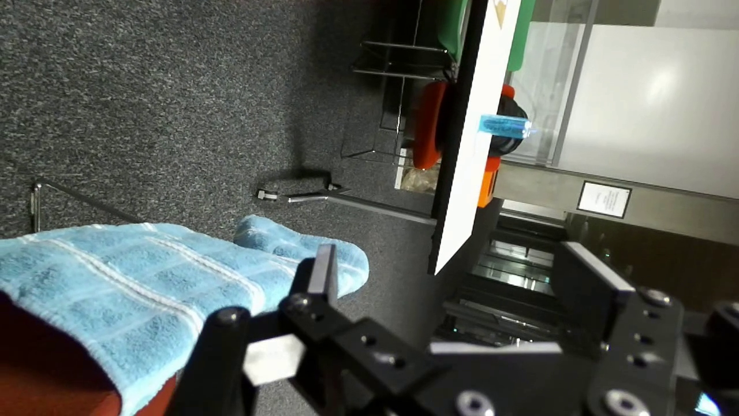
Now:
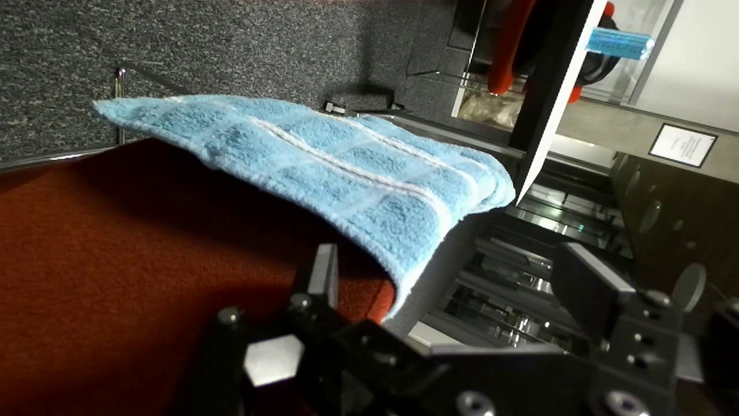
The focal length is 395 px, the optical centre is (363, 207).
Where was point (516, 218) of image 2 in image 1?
[483, 277]
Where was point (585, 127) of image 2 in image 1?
[517, 189]
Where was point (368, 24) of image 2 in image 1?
[296, 118]
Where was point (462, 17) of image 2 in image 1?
[390, 103]
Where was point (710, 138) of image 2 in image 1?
[626, 191]
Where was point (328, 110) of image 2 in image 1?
[258, 197]
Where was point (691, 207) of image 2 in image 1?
[634, 252]
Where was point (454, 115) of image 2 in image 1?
[397, 187]
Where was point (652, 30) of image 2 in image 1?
[560, 106]
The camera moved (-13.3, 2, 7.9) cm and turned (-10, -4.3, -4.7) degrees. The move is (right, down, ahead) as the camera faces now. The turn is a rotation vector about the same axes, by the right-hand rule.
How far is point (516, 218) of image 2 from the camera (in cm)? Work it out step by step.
In image 1: (483, 277)
Lens distortion: small
Without the rotation = (483, 277) rotated by (10, 4.3, 4.7) degrees = (510, 219)
Shift in x = 510 - 516 = -6 px, too small to triangulate
Estimated depth ≈ 703.9 cm
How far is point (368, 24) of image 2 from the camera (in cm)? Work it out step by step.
In image 1: (296, 118)
Lens distortion: small
Without the rotation = (296, 118) rotated by (10, 4.3, 4.7) degrees = (334, 39)
Shift in x = 334 - 368 = -34 px
Pixels from centre = 334 - 363 = -29 px
Depth = (focal length * move right - pixels from centre * move ahead) / shift = (395 * (-13.3) - (-29) * 7.9) / (-34) = (-5253.5 - (-229.1)) / (-34) = -5024.4 / (-34) = 147.8 cm
